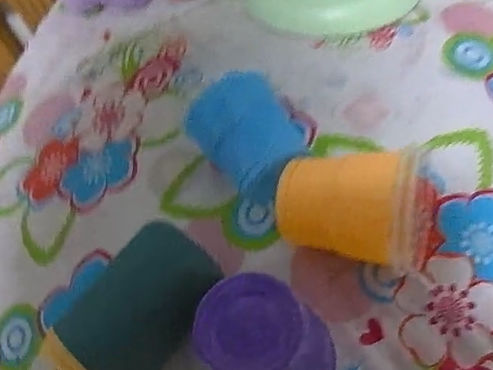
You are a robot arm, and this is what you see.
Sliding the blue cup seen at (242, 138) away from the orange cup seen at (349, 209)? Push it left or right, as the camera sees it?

Left.

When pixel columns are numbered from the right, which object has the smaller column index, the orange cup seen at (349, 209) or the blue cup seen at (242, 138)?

The orange cup.

